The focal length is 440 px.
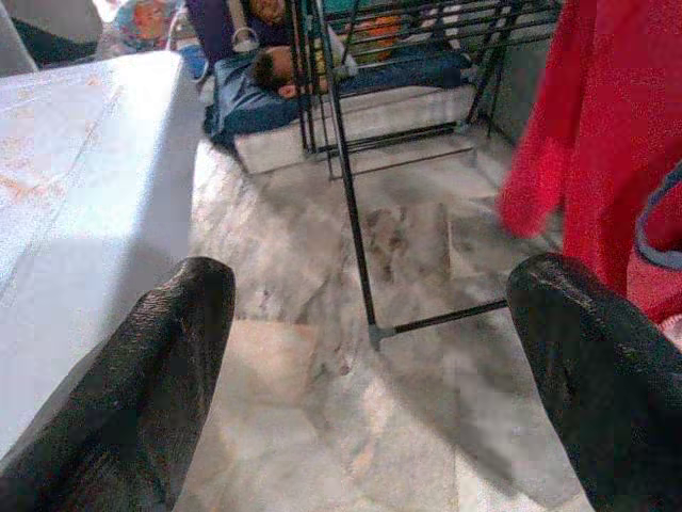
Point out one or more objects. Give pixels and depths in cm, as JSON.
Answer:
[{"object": "marble floor", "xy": [351, 405], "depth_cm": 81.4}]

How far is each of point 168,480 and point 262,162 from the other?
51.73 inches

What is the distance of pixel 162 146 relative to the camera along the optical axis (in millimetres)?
225

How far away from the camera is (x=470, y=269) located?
1014 mm

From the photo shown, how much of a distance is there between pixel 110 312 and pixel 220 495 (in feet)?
2.350

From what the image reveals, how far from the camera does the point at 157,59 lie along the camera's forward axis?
301mm

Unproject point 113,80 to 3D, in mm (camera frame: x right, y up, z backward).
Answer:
(-152, 115, -284)

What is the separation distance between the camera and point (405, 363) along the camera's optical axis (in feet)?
2.819

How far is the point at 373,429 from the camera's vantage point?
0.779 meters

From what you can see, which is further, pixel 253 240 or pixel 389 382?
pixel 253 240

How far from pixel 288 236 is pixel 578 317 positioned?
109.8 centimetres

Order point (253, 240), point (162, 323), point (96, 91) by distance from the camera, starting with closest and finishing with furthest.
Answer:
point (162, 323) → point (96, 91) → point (253, 240)

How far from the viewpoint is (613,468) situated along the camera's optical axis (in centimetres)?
6.6

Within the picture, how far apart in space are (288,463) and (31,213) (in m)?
0.689

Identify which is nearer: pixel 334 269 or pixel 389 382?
pixel 389 382

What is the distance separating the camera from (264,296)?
1.017 m

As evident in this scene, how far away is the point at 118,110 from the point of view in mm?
253

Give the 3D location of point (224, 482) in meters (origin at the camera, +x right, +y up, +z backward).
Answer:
(-0.206, -0.393, -0.745)
